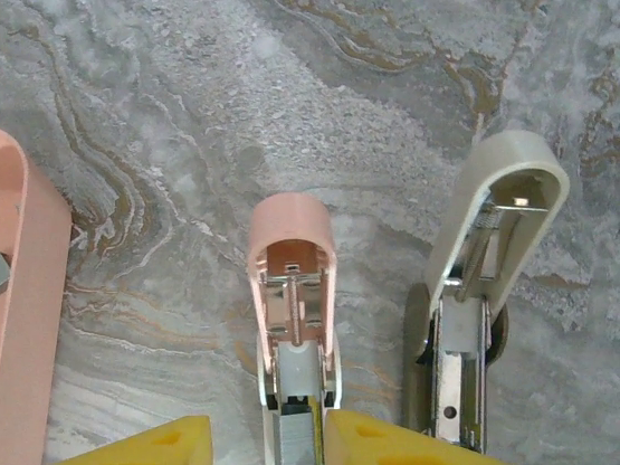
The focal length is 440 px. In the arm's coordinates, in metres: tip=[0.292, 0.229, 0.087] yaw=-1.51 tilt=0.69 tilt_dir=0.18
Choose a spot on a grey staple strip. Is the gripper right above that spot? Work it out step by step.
Grey staple strip: pixel (296, 453)
Going straight down, the gripper lands at: (284, 414)
Error right in the image ~ 0.003 m
Error up in the image ~ -0.012 m
Image right, in the arm's axes = (cos(yaw), sin(yaw)) = (cos(-1.51), sin(-1.51)) = (0.061, -0.998)
Image up, in the arm's axes = (-sin(yaw), cos(yaw)) = (0.998, 0.061)
Move = error right * image right + error up * image up = 0.003 * (0.061, -0.998) + (-0.012) * (0.998, 0.061) = (-0.012, -0.004) m
Goal = tip + move = (0.292, 0.229) + (-0.012, -0.004) = (0.280, 0.225) m
Distance to move = sqrt((-0.012)**2 + (-0.004)**2) = 0.013 m
Lined up (within 0.02 m)? 0.013 < 0.02, so yes
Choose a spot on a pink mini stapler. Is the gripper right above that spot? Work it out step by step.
Pink mini stapler: pixel (291, 335)
Going straight down, the gripper lands at: (284, 414)
Error right in the image ~ 0.004 m
Error up in the image ~ 0.025 m
Image right, in the arm's axes = (cos(yaw), sin(yaw)) = (cos(-1.51), sin(-1.51)) = (0.061, -0.998)
Image up, in the arm's axes = (-sin(yaw), cos(yaw)) = (0.998, 0.061)
Move = error right * image right + error up * image up = 0.004 * (0.061, -0.998) + 0.025 * (0.998, 0.061) = (0.025, -0.002) m
Goal = tip + move = (0.292, 0.229) + (0.025, -0.002) = (0.317, 0.227) m
Distance to move = sqrt(0.025**2 + (-0.002)**2) = 0.025 m
Lined up (within 0.02 m)? 0.025 >= 0.02, so no
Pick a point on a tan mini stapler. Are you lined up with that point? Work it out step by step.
Tan mini stapler: pixel (486, 246)
Going straight down, the gripper lands at: (284, 414)
Error right in the image ~ 0.062 m
Error up in the image ~ 0.047 m
Image right, in the arm's axes = (cos(yaw), sin(yaw)) = (cos(-1.51), sin(-1.51)) = (0.061, -0.998)
Image up, in the arm's axes = (-sin(yaw), cos(yaw)) = (0.998, 0.061)
Move = error right * image right + error up * image up = 0.062 * (0.061, -0.998) + 0.047 * (0.998, 0.061) = (0.051, -0.059) m
Goal = tip + move = (0.292, 0.229) + (0.051, -0.059) = (0.343, 0.170) m
Distance to move = sqrt(0.051**2 + (-0.059)**2) = 0.078 m
Lined up (within 0.02 m)? 0.078 >= 0.02, so no
